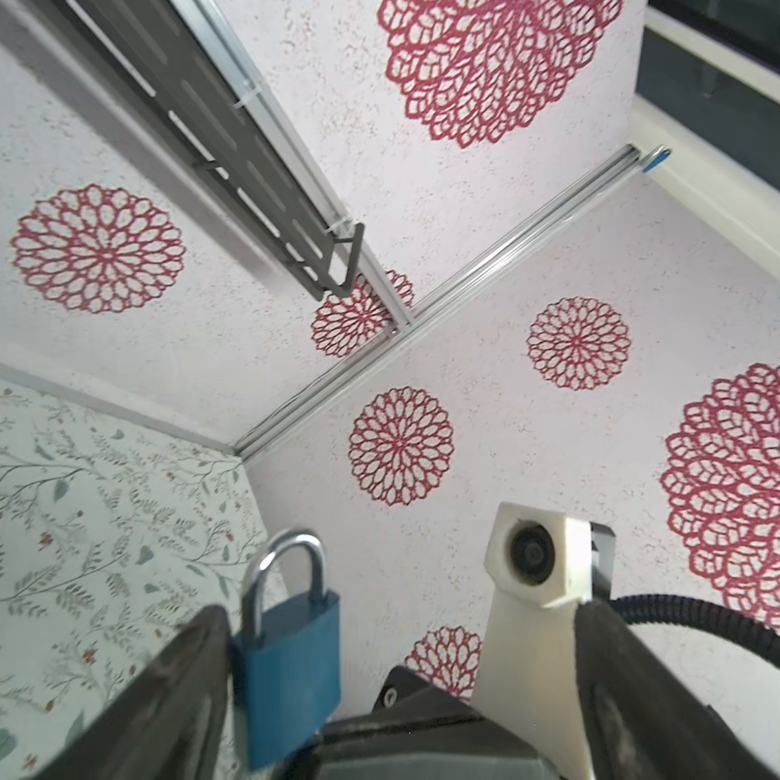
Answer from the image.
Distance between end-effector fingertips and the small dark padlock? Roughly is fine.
1 inch.
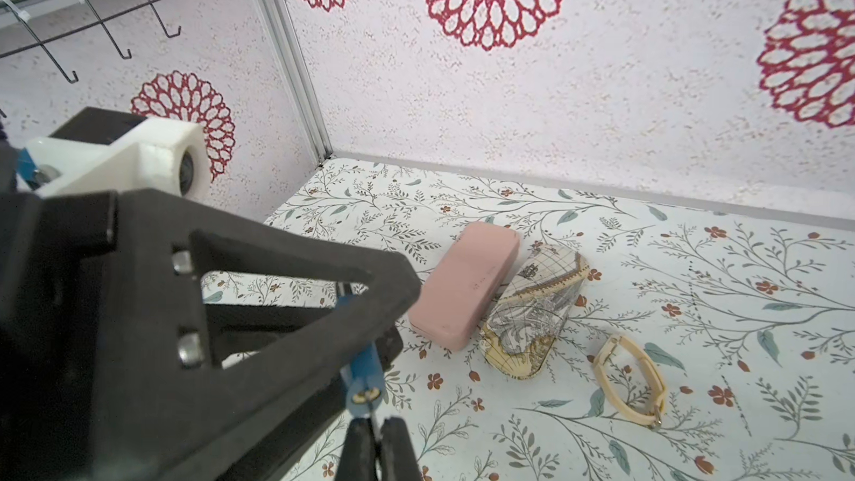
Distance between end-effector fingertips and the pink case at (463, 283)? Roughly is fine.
13 inches.
